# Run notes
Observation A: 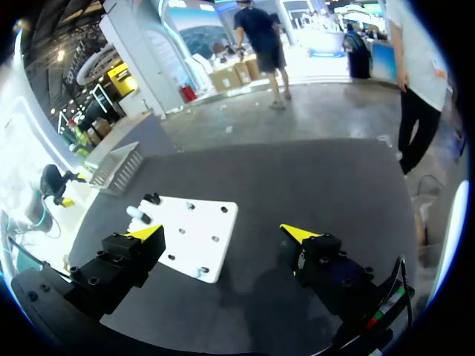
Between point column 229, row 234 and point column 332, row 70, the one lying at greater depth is point column 332, row 70.
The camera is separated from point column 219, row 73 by 2.670 metres.
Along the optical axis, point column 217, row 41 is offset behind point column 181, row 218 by 2.520 metres.
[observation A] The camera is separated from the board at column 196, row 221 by 0.306 metres.
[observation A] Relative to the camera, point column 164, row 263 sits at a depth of 0.264 metres.
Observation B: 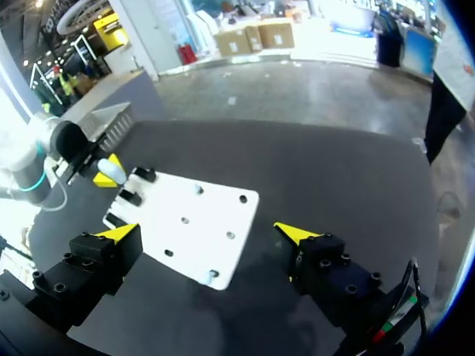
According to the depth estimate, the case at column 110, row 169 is 0.243 metres from the camera.
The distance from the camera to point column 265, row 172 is 0.312 metres.
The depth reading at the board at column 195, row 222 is 0.278 metres.
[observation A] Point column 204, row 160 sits 0.445 metres from the camera.
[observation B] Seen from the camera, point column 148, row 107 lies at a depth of 1.166 metres.
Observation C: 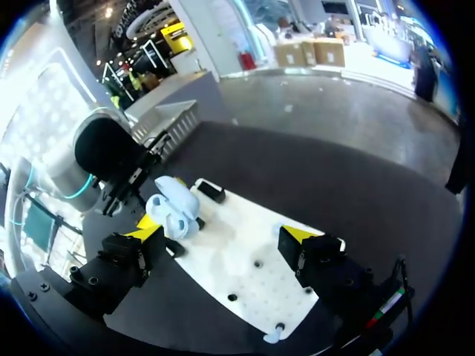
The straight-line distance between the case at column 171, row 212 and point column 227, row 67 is 3.673 metres.
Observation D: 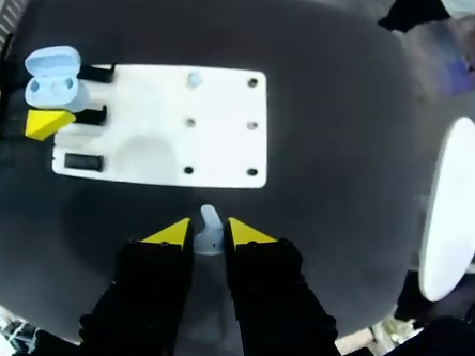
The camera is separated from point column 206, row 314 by 0.295 metres.
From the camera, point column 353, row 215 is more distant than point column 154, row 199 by 0.052 metres.
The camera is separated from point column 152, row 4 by 0.259 metres.
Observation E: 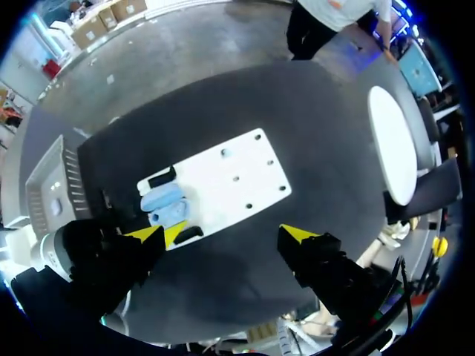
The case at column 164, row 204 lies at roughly 0.150 metres from the camera.
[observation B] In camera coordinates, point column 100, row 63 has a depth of 2.982 metres.
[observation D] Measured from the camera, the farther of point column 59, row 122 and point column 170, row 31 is point column 170, row 31.
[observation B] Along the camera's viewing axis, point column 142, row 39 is 2.269 metres out.
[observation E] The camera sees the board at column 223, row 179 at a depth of 0.310 metres.
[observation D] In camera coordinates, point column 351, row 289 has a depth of 0.335 metres.
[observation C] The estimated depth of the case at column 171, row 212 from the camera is 0.124 metres.
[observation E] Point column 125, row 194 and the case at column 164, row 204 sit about 0.218 metres from each other.
